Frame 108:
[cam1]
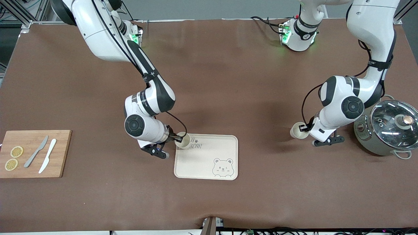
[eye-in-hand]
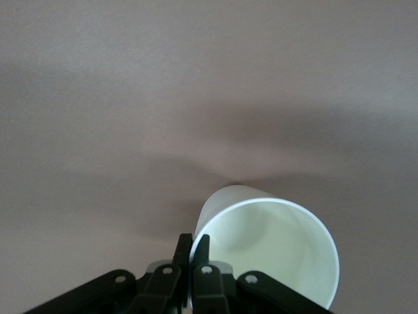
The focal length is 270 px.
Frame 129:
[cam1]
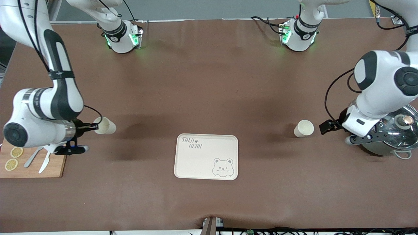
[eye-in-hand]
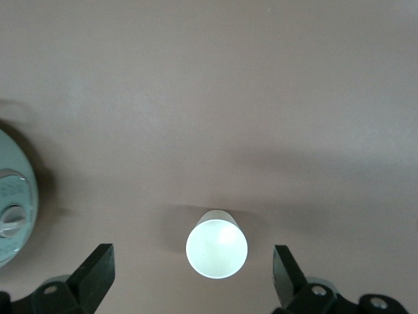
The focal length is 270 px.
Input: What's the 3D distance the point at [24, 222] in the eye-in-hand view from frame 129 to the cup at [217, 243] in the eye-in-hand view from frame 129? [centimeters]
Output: 25.6
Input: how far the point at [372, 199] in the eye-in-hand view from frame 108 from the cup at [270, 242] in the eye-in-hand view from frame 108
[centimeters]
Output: 9.6
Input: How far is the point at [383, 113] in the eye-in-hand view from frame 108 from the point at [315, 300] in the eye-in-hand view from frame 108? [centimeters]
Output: 14.8
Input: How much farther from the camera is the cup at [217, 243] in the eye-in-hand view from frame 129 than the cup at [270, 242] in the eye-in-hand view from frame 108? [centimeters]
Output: 14.0
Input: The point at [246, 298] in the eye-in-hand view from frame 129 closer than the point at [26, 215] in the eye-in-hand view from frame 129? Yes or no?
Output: No.
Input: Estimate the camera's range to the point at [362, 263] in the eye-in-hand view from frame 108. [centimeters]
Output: 23.8
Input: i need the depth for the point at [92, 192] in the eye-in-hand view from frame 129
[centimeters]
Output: 41.6
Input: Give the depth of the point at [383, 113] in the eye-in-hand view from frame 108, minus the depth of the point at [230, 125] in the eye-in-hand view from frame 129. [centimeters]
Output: -19.5
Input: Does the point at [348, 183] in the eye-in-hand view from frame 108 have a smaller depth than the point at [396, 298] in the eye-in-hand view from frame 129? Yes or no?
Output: Yes.
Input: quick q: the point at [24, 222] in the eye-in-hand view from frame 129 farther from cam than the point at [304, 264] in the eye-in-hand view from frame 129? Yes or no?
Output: No.
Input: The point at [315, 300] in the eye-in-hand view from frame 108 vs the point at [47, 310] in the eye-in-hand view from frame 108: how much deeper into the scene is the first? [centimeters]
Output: 5.9
